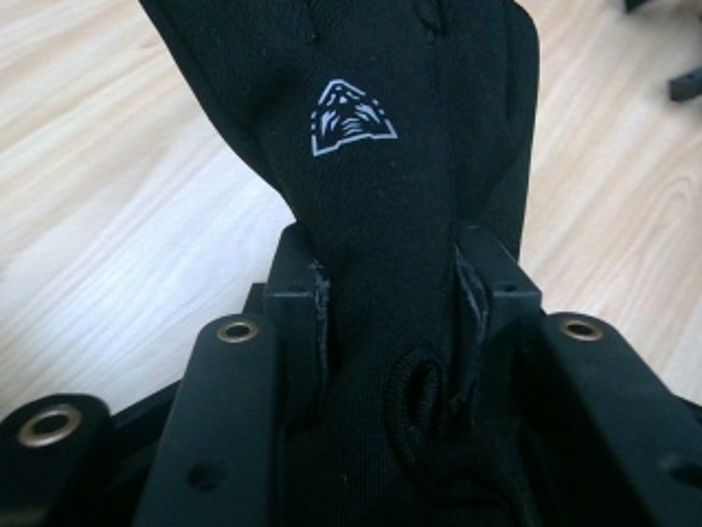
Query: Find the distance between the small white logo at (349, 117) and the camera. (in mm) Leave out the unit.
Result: 96
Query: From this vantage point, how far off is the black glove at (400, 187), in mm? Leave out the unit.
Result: 94
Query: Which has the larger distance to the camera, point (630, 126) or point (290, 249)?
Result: point (630, 126)
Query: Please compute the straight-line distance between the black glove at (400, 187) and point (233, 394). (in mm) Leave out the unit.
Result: 51
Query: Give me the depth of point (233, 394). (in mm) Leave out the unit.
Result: 62
